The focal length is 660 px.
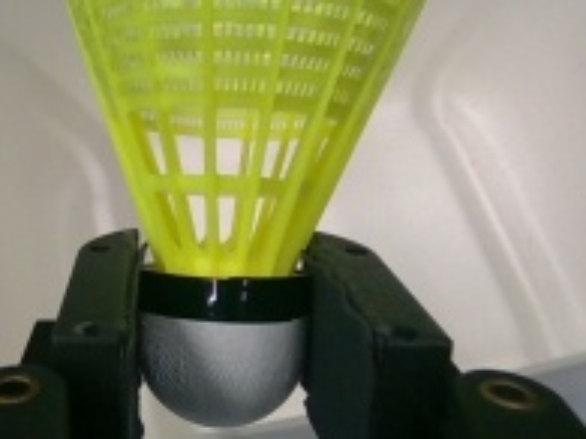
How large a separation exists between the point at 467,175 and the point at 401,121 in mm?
43

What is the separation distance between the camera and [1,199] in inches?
9.34

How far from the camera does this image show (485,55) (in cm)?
34.0

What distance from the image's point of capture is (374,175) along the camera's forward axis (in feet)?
1.13

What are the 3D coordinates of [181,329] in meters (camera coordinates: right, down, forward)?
(-0.015, 0.015, 0.087)

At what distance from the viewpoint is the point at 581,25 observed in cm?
29.8

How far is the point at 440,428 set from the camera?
7.5 cm

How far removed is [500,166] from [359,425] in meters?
0.29

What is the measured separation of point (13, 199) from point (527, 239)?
0.23m

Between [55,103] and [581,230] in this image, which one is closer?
[55,103]

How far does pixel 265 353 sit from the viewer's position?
0.293 feet

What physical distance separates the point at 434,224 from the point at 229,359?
0.26m

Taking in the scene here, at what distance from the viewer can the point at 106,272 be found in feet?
0.28

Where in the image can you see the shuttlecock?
[238, 100]

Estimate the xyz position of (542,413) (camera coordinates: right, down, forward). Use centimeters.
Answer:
(2.4, 1.9, 7.0)

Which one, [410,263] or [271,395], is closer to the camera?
[271,395]

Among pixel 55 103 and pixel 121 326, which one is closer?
pixel 121 326

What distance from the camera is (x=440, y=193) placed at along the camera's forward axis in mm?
344
